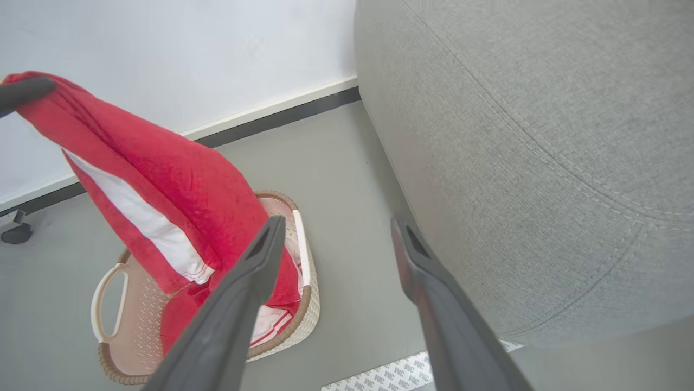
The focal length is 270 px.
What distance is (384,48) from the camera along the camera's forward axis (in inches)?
13.69

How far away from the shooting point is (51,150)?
613 millimetres

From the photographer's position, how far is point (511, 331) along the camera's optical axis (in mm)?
263

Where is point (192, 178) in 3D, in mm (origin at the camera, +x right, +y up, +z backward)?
(-154, 38, -262)

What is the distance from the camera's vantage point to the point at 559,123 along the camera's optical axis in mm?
179

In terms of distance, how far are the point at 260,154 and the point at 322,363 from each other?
50.8 centimetres

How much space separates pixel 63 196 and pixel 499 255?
1066mm

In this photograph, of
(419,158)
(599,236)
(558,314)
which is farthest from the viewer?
(419,158)

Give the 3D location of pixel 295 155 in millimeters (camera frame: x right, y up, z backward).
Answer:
(-131, 154, -664)

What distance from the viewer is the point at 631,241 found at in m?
0.154

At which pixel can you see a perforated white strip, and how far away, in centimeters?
(384,374), 40.7 centimeters

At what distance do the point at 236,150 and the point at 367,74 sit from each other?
0.434m

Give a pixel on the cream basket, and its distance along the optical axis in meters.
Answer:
(117, 336), 0.371 meters

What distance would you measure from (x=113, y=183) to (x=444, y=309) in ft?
0.930

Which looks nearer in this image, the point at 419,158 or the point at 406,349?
the point at 419,158

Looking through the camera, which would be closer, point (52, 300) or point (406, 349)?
point (406, 349)

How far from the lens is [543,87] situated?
190 mm

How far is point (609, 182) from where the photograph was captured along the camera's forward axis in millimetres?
159

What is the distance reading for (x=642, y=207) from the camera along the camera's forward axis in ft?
0.494
